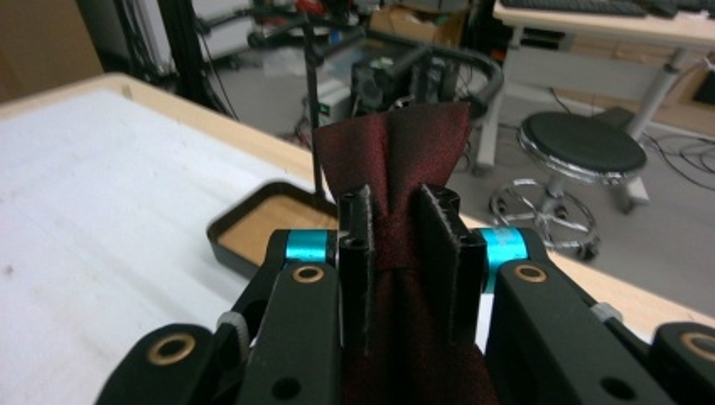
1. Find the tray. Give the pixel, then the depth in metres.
[245, 221], 0.343 metres
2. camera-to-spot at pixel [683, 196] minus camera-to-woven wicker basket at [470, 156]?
The camera can't see the woven wicker basket from here.
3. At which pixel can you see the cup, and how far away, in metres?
I can't see the cup here.
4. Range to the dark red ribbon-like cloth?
In this image, the depth of the dark red ribbon-like cloth is roughly 0.123 metres.
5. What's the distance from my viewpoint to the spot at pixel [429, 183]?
The z-distance from the camera to the spot at pixel [429, 183] is 0.122 metres.
